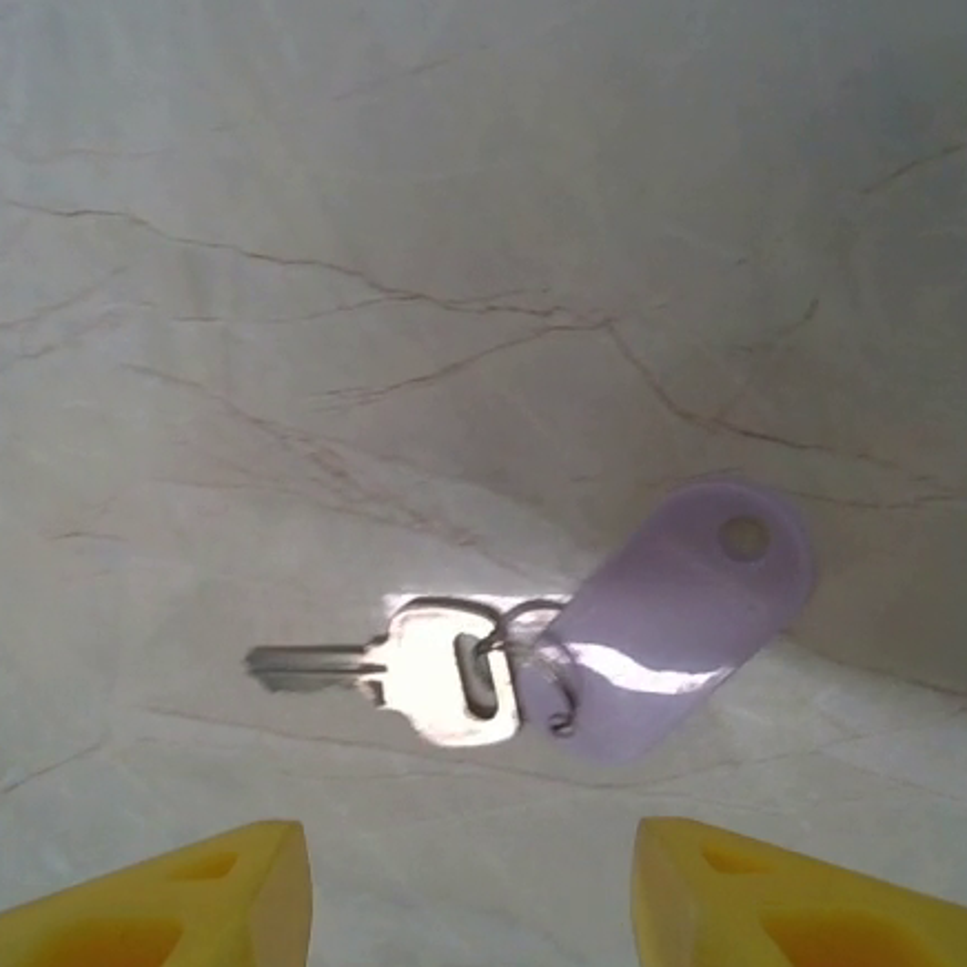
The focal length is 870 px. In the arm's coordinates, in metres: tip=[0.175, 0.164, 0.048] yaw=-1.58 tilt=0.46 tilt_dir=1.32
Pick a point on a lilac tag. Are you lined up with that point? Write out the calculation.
Lilac tag: at (684, 619)
Going straight down, the gripper lands at: (585, 691)
Gap right in the image ≈ 0.013 m
Gap up in the image ≈ 0.014 m
Image right, in the arm's axes = (cos(yaw), sin(yaw)) = (cos(-1.58), sin(-1.58)) = (-0.009, -1.000)
Image up, in the arm's axes = (-sin(yaw), cos(yaw)) = (1.000, -0.009)
Move = gap right × image right + gap up × image up = 0.013 × (-0.009, -1.000) + 0.014 × (1.000, -0.009) = (0.014, -0.013) m
Goal = tip + move = (0.175, 0.164) + (0.014, -0.013) = (0.189, 0.151) m
Length of the move = √(0.014² + (-0.013)²) = 0.019 m
Lined up (within 0.02 m)? 0.019 < 0.02, so yes
